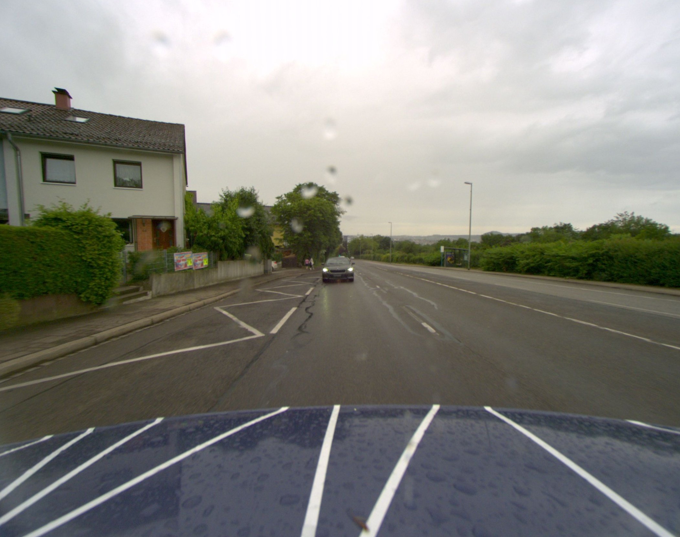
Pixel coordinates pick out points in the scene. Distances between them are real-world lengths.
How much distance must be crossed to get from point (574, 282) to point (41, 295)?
24552 mm

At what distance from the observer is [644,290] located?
1448cm

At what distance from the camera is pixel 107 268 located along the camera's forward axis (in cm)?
789

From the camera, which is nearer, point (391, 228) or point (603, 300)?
point (603, 300)

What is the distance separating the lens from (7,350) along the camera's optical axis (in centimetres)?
508

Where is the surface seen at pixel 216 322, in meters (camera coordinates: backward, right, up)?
(-7.68, -3.23, -1.38)

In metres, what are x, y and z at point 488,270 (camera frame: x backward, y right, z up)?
(-31.85, 15.94, -0.13)

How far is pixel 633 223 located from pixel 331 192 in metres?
86.0

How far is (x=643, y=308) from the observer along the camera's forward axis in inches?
364

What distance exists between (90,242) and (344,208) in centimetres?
4265

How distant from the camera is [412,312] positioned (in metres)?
8.22

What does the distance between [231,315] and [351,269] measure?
1053 centimetres

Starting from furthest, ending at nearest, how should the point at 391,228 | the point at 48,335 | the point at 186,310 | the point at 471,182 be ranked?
the point at 391,228
the point at 471,182
the point at 186,310
the point at 48,335

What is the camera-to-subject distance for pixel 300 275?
24725 mm

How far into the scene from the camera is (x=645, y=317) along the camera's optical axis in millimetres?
7820

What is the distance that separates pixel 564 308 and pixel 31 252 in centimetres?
1343

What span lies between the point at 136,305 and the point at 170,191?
7.41m

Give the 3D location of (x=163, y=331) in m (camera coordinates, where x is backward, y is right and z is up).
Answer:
(-6.93, -4.18, -1.48)

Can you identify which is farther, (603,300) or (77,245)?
(603,300)

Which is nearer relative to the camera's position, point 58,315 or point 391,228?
point 58,315

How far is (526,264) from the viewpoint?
25.5m

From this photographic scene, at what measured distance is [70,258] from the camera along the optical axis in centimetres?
703

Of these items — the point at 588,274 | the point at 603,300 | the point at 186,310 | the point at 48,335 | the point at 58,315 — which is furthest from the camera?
the point at 588,274
